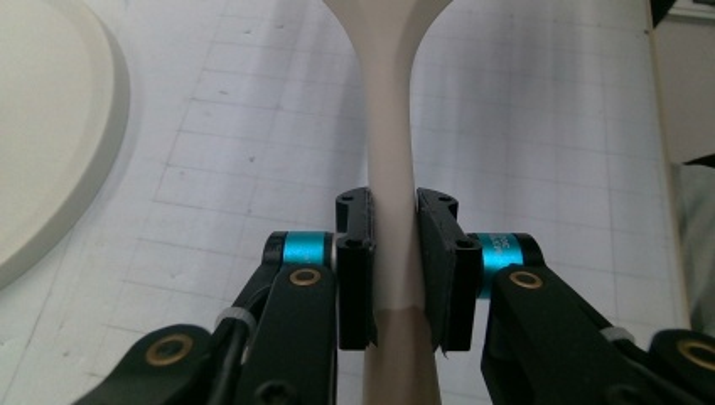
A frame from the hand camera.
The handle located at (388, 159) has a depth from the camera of 9.3 cm.
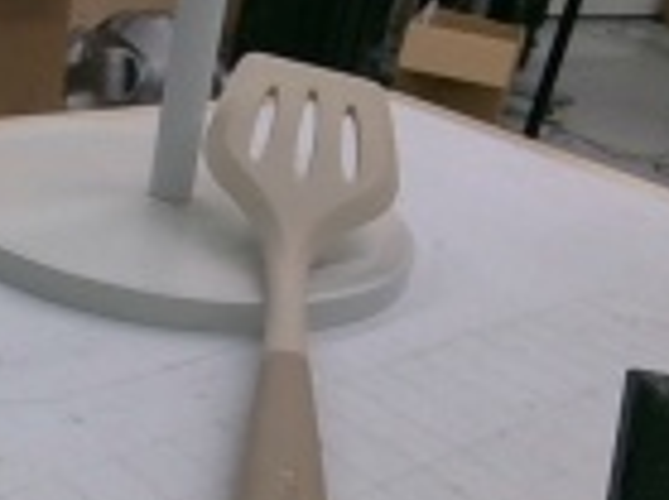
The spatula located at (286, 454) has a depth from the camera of 26.8 cm.
